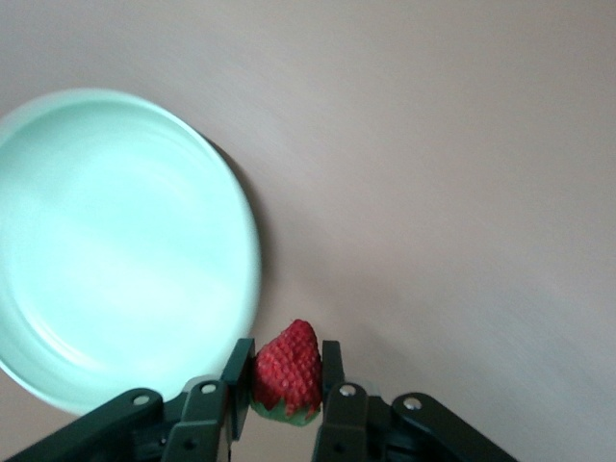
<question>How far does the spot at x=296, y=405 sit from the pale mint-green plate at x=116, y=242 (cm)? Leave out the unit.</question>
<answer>17.6</answer>
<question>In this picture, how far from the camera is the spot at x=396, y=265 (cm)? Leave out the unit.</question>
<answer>23.1</answer>
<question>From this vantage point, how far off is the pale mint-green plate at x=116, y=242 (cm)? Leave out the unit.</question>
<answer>24.6</answer>
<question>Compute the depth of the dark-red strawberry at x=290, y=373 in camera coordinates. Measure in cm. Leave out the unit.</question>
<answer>13.5</answer>
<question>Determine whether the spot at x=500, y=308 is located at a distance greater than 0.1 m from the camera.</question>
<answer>Yes.</answer>
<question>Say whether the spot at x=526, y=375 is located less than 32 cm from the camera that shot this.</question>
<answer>Yes.</answer>
